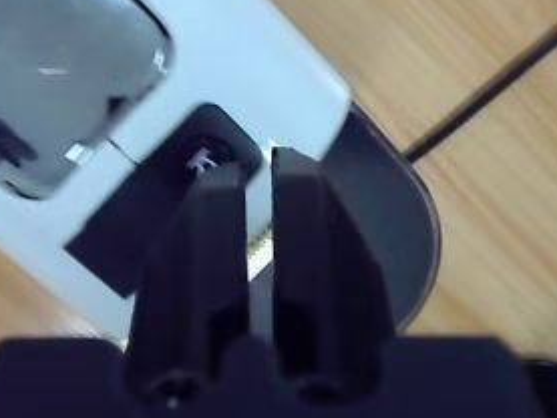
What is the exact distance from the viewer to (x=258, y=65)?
5.43 inches

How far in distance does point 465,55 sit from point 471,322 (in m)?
0.17

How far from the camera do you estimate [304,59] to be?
0.478ft

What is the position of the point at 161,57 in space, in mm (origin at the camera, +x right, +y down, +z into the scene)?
(-25, -33, 129)

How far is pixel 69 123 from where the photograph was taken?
0.420 feet

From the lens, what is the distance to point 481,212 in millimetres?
380

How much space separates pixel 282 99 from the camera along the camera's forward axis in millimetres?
140

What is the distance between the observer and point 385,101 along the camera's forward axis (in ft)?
1.17

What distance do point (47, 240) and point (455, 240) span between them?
29.6cm

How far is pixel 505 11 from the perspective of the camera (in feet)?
1.16

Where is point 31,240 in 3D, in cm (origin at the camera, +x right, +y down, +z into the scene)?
(-5.7, 0.7, 13.5)

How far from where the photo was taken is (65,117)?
128 mm

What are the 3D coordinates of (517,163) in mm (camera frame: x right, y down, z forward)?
(147, -28, 376)

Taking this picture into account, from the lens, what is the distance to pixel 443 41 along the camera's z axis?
35.4 cm

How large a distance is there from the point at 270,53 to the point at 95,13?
4.0cm

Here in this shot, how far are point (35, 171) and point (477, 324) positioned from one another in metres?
0.33
